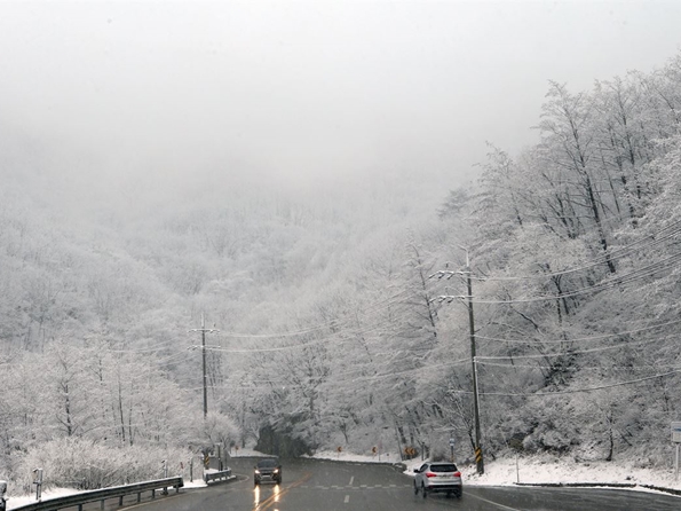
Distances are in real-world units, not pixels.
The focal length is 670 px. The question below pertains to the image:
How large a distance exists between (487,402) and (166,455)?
2184 cm

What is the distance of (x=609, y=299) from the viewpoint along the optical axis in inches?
1535

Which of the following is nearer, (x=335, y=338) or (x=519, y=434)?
(x=519, y=434)

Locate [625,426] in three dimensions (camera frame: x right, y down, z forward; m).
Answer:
(14.69, 8.82, 34.32)

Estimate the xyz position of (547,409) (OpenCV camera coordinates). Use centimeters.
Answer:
(1230, 914, 3964)

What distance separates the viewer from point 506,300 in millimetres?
41290

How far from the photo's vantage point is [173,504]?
23941 millimetres

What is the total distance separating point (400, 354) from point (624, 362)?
62.4ft

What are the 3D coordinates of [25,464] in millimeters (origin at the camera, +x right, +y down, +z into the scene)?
(-15437, 10254, 33512)

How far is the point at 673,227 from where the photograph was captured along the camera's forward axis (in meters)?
28.5

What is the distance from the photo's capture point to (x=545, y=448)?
39548 mm

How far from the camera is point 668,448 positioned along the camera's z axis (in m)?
30.3

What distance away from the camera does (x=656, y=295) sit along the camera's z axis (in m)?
31.6

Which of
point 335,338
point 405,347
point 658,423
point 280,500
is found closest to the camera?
point 280,500

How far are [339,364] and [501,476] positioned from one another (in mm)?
37067

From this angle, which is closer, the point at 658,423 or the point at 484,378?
the point at 658,423

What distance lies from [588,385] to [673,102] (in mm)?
17808

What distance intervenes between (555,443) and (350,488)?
13.2 m

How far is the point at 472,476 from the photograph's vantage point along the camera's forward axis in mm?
39670

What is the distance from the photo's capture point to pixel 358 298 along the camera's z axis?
76971 millimetres

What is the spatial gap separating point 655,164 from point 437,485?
17246 millimetres

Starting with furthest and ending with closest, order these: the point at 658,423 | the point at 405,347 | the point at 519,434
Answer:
the point at 405,347
the point at 519,434
the point at 658,423

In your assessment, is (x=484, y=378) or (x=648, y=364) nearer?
(x=648, y=364)
